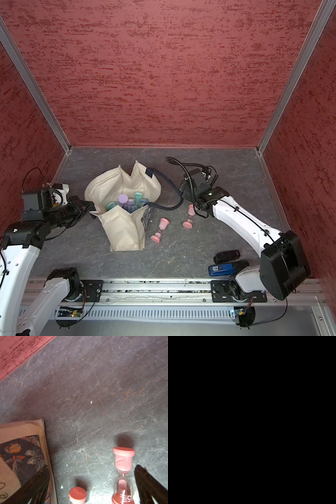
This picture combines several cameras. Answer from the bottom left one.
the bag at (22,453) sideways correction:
left 16.2 cm
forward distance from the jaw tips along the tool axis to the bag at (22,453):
10.0 cm
